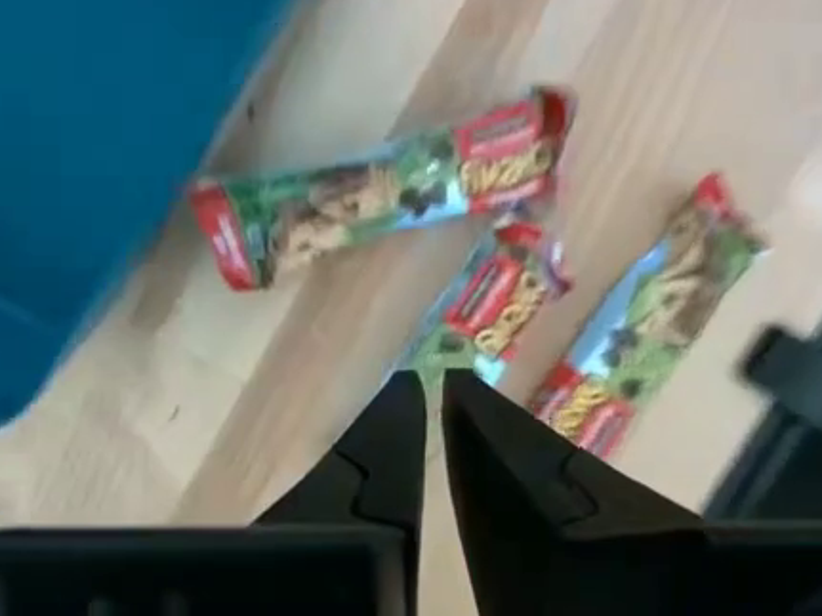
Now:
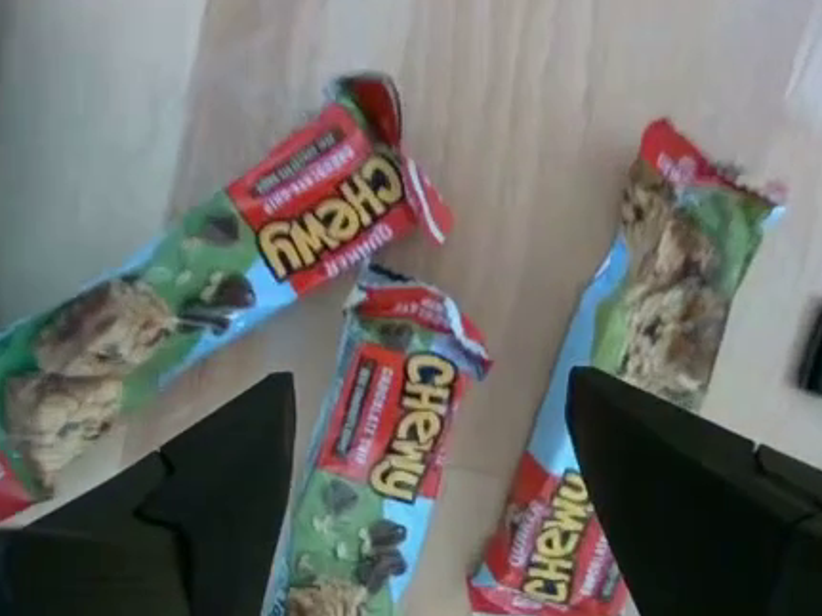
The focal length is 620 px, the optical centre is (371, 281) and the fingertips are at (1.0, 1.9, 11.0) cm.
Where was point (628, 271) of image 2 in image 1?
[665, 260]
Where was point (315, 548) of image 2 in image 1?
[429, 368]
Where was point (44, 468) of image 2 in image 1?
[278, 267]
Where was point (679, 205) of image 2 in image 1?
[709, 229]
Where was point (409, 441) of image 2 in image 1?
[506, 321]
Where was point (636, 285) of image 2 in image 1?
[668, 269]
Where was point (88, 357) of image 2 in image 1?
[339, 205]
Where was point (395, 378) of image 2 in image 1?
[510, 280]
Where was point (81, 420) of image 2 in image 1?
[313, 244]
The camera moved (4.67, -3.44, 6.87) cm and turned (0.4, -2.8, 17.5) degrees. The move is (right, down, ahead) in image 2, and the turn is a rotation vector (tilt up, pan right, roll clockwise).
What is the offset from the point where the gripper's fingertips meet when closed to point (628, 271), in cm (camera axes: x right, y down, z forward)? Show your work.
Match in image 1: (665, 260)
Lens distortion: small
Without the rotation = (665, 260) rotated by (-0.4, 2.8, -17.5) degrees = (682, 170)
Disparity in y = 170 - 271 = -101 px
Pixels from centre = 170 - 281 = -111 px
Depth = (focal length × move down - pixels from centre × move ahead) / disparity = (620 × (-3.44) - (-111) × 6.87) / (-101) = (-2132.8 - (-762.57)) / (-101) = -1370.23 / (-101) = 13.6 cm
Right of the camera = (x - centre x) × depth / focal length = (628 - 371) × 13.6 / 620 = 5.6 cm
Down from the camera = (y - centre y) × depth / focal length = (271 - 281) × 13.6 / 620 = -0.2 cm
From the fingertips = (right, down, depth) - fingertips = (5.6, -0.2, 13.6) - (1.0, 1.9, 11.0) = (4.6, -2.1, 2.6) cm
Is that point where the fingertips would close? no
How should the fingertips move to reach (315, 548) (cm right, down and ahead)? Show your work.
Match in image 1: (429, 368)
Lens distortion: small
Without the rotation = (429, 368) rotated by (-0.4, 2.8, -17.5) degrees = (484, 347)
Disparity in y = 347 - 548 = -201 px
Pixels from centre = 347 - 281 = 66 px
Depth = (focal length × move down - pixels from centre × move ahead) / disparity = (620 × (-3.44) - 66 × 6.87) / (-201) = (-2132.8 - 453.42) / (-201) = -2586.22 / (-201) = 12.9 cm
Right of the camera = (x - centre x) × depth / focal length = (315 - 371) × 12.9 / 620 = -1.2 cm
Down from the camera = (y - centre y) × depth / focal length = (548 - 281) × 12.9 / 620 = 5.6 cm
From the fingertips = (right, down, depth) - fingertips = (-1.2, 5.6, 12.9) - (1.0, 1.9, 11.0) = (-2.2, 3.7, 1.9) cm
Is that point where the fingertips would close? no
